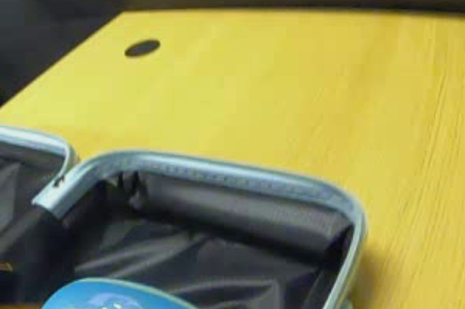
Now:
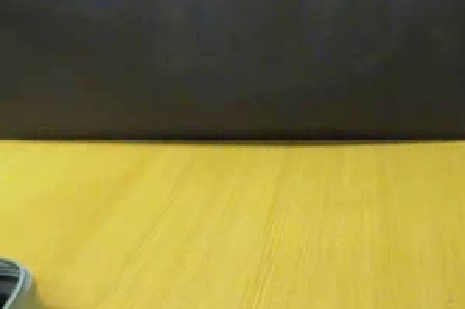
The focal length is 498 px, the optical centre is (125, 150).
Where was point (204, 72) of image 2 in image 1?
out of view
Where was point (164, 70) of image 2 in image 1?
out of view
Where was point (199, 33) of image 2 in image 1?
out of view
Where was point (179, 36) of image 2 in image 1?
out of view
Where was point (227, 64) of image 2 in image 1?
out of view
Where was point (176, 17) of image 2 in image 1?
out of view
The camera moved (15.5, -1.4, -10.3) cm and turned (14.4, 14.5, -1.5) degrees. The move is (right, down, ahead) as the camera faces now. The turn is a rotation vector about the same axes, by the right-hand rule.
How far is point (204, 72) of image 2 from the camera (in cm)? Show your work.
In image 1: out of view, so can't triangulate
Estimated depth ≈ 69.2 cm
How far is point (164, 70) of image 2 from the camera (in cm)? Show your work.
In image 1: out of view, so can't triangulate
Estimated depth ≈ 70.8 cm
